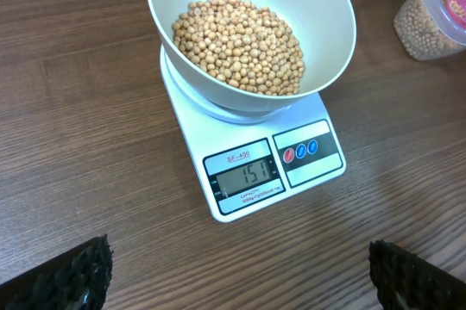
Going 10 centimeters along the direction the fingers point: short of the white bowl seen at (320, 21) still? Reply YES or NO.
Answer: YES
left/right + up/down from the gripper's centerline to the white bowl seen at (320, 21)
Reply in plain English.
Answer: You'd go 7.0 centimeters to the right and 7.1 centimeters up.
Determine whether the display seen at (251, 173) is within 6.8 centimeters of the end-effector fingertips. Reply YES or NO.
Answer: NO
am i left of the white scale seen at (267, 154)
Reply YES or NO.
Answer: YES
